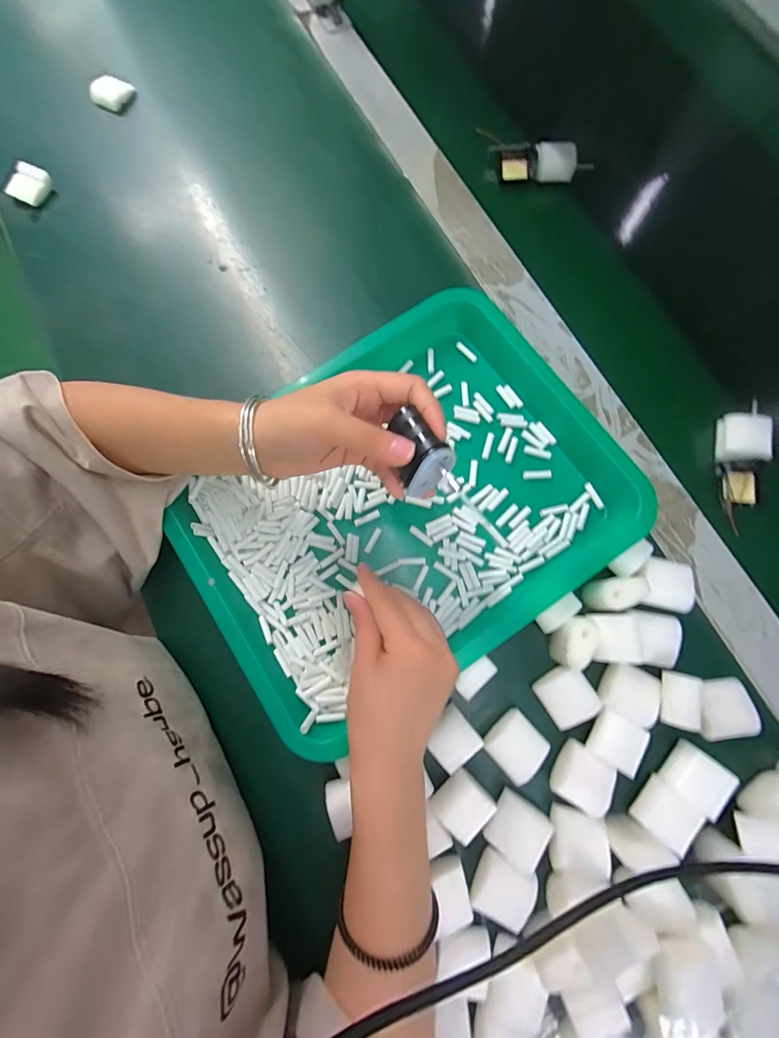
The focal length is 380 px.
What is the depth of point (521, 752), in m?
0.266
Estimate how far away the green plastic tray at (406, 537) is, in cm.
31.4
